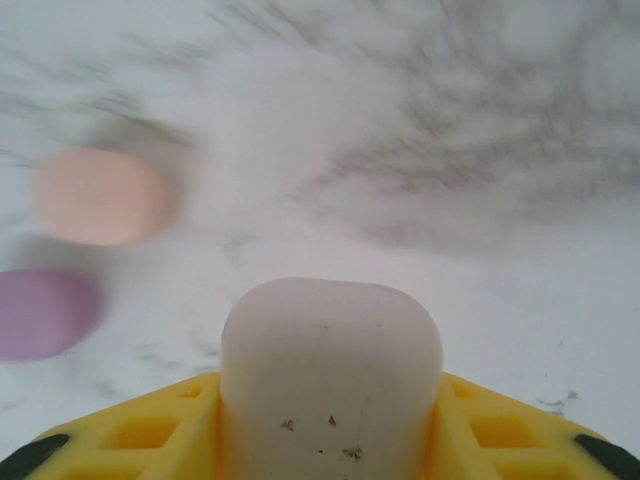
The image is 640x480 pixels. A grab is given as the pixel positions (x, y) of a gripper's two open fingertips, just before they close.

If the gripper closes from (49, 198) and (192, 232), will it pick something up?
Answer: Yes

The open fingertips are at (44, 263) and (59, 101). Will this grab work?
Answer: No

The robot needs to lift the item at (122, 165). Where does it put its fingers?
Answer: [[120, 266], [123, 134]]

